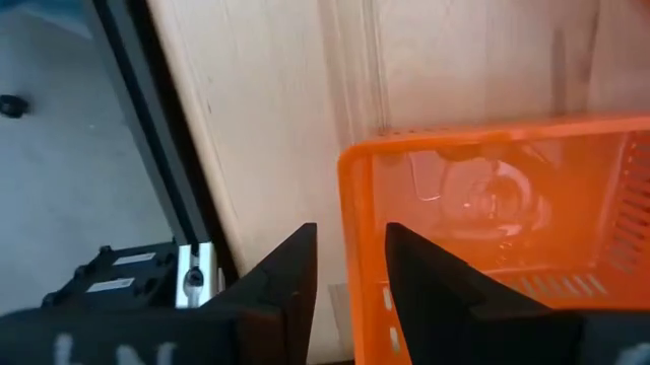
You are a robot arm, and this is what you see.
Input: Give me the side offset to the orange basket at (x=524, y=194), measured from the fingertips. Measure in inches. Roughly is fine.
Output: Right 4 inches.
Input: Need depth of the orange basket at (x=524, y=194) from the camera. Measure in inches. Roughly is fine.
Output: 7 inches.
